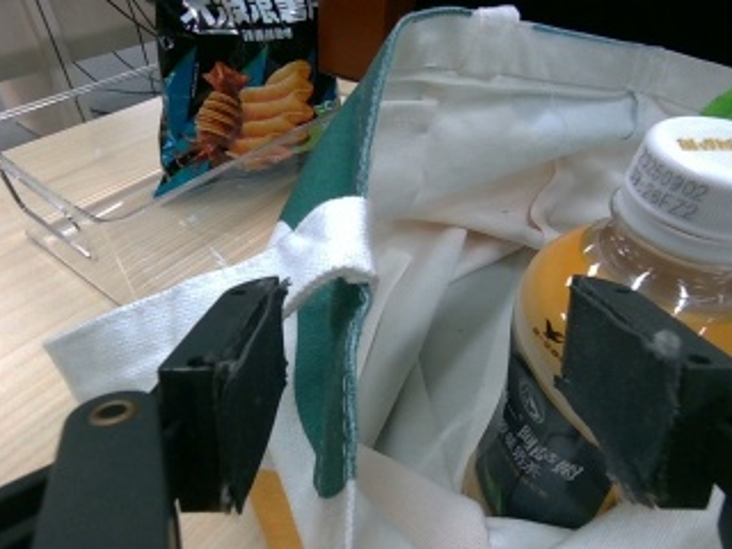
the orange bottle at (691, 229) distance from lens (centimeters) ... 9.1
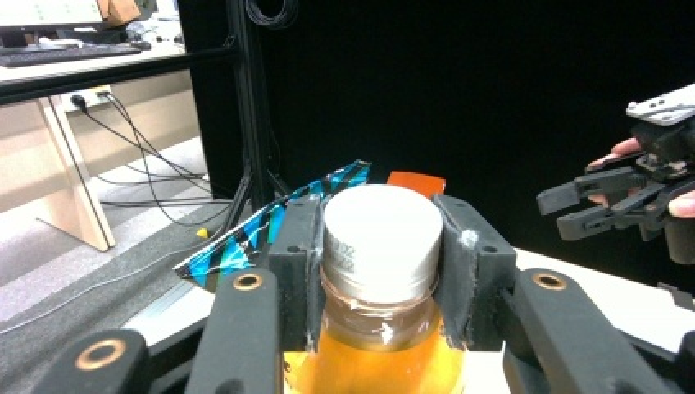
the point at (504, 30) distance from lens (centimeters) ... 95.5
